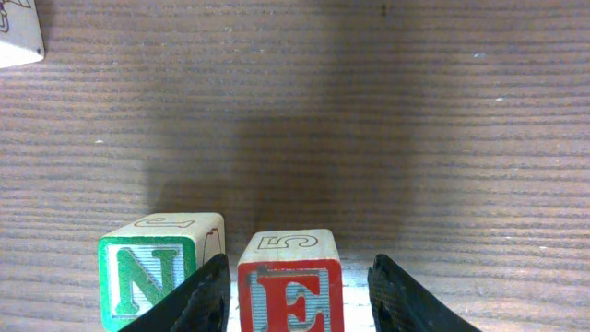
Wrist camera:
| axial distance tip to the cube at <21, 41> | 4.1 cm |
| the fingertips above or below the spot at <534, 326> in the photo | Above |
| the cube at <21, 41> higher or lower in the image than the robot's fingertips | Higher |
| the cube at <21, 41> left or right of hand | Left |
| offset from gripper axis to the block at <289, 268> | Left: 0.1 cm; up: 0.9 cm |
